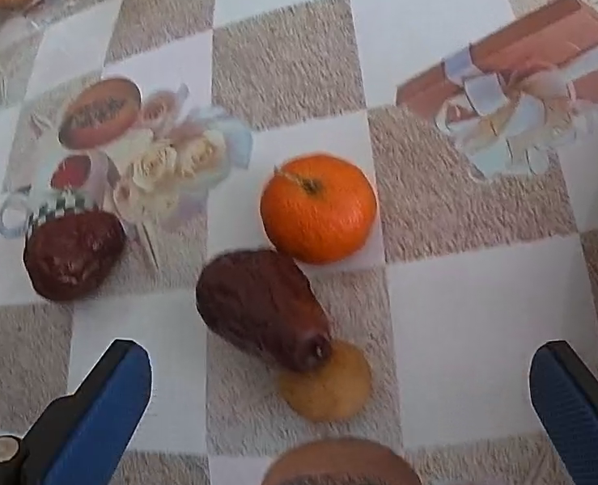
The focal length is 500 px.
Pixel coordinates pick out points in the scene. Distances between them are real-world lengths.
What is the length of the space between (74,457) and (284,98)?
157 mm

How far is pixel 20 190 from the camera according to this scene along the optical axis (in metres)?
0.230

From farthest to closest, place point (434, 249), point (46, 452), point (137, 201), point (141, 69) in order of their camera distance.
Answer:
point (141, 69) > point (137, 201) > point (434, 249) > point (46, 452)

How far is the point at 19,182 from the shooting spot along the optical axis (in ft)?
0.763

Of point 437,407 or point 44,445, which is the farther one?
point 437,407

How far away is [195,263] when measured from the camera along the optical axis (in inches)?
7.29

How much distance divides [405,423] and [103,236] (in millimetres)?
127

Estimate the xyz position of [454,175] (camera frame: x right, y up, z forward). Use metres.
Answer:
(0.053, 0.023, 0.164)

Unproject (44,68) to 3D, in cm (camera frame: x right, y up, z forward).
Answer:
(-15.5, 10.1, 25.8)

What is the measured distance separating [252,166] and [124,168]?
0.209ft

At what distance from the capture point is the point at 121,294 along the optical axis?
0.626 ft

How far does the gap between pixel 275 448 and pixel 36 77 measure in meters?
0.248

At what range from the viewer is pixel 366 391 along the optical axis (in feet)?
0.459

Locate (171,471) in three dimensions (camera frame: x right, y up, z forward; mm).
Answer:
(-46, -82, 160)

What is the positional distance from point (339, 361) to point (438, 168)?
76mm

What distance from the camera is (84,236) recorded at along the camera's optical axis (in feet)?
0.586

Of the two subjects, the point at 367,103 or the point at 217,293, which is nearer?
the point at 217,293

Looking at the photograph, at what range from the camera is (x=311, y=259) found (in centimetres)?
15.4

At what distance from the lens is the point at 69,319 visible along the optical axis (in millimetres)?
195

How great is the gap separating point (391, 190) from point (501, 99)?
54mm

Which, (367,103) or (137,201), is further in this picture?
(137,201)

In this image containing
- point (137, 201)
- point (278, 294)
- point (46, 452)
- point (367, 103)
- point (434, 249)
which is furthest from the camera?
point (137, 201)

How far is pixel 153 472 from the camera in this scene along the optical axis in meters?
0.162
